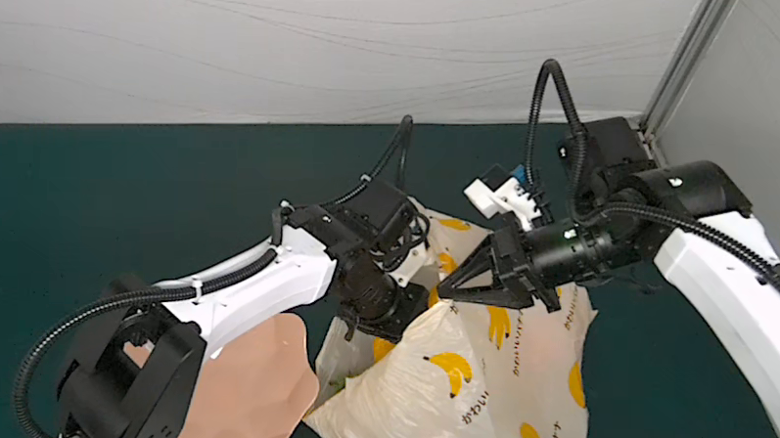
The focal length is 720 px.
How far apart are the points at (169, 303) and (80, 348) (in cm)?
7.8
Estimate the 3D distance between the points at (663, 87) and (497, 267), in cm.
76.4
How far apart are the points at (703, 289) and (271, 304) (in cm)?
33.1
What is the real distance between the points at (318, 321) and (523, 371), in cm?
25.8
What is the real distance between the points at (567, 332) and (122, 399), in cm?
57.4
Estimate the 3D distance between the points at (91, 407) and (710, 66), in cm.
108.2
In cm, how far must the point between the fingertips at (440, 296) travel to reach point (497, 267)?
9.1
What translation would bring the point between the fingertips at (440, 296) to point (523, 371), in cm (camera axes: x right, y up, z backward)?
11.8, -10.2, -10.8
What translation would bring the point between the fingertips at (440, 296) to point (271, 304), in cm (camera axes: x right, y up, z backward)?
-16.8, 0.9, 10.5
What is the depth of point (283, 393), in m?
0.899
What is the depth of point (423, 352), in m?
0.719
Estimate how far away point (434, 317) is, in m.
0.708
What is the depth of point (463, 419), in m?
0.715
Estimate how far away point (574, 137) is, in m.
0.655
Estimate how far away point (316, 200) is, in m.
0.738
